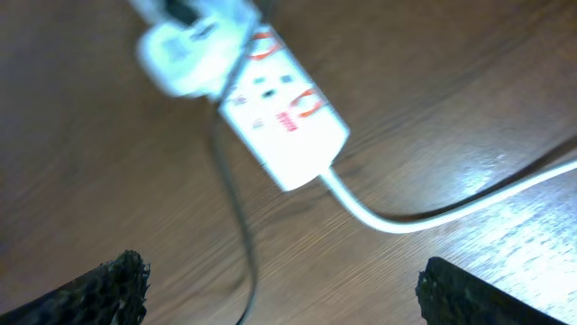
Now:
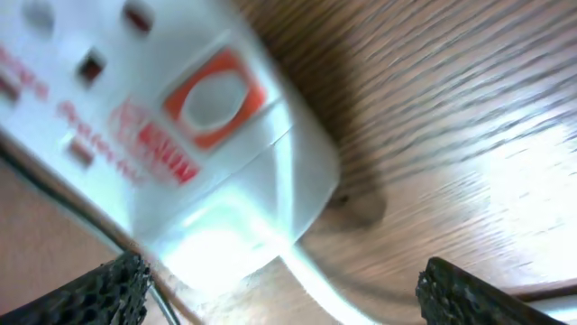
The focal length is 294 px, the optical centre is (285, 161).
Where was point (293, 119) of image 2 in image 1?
[331, 110]
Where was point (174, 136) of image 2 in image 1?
[292, 114]
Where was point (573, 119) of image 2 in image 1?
[432, 114]
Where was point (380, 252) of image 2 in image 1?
[371, 186]
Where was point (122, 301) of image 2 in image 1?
on the gripper
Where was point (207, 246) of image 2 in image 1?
[298, 162]
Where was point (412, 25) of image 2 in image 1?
[368, 84]
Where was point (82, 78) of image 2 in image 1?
[266, 96]
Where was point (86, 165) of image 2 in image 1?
[258, 127]
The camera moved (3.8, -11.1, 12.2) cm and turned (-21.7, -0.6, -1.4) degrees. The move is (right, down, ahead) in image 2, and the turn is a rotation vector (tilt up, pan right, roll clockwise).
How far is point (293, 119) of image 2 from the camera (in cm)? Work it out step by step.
In image 1: (331, 110)
Lens distortion: small
Without the rotation = (331, 110) rotated by (21.7, 0.6, 1.4) degrees = (345, -18)
Shift in y = -18 − 119 = -137 px
Pixels from centre = -18 − 161 = -179 px
Depth = (focal length × move down − pixels from centre × move ahead) ÷ shift = (294 × (-11.1) − (-179) × 12.2) ÷ (-137) = (-3263.4 − (-2183.8)) ÷ (-137) = -1079.6 ÷ (-137) = 7.9 cm
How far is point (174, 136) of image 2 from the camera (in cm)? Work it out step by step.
In image 1: (292, 114)
Lens distortion: small
Without the rotation = (292, 114) rotated by (21.7, 0.6, 1.4) degrees = (299, -14)
Shift in y = -14 − 136 = -150 px
Pixels from centre = -14 − 161 = -175 px
Depth = (focal length × move down − pixels from centre × move ahead) ÷ shift = (294 × (-11.1) − (-175) × 12.2) ÷ (-150) = (-3263.4 − (-2135)) ÷ (-150) = -1128.4 ÷ (-150) = 7.5 cm
